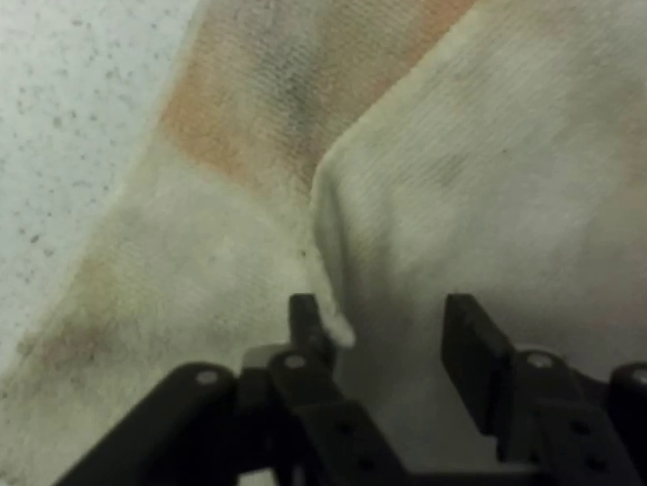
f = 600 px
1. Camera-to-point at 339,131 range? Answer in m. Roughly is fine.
Relative to the camera, the point at 339,131 sits at a depth of 0.18 metres.
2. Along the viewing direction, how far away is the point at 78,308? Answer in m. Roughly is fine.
The point at 78,308 appears at a camera distance of 0.18 metres.
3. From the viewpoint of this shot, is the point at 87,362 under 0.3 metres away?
Yes
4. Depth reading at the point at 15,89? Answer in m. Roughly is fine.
Along the camera's viewing axis, the point at 15,89 is 0.17 metres out.
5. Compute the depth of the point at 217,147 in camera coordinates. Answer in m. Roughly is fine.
The distance from the camera to the point at 217,147 is 0.17 metres.
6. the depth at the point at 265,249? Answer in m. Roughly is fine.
The point at 265,249 sits 0.18 metres from the camera.
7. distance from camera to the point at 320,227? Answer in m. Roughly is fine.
The camera sees the point at 320,227 at a depth of 0.18 metres.
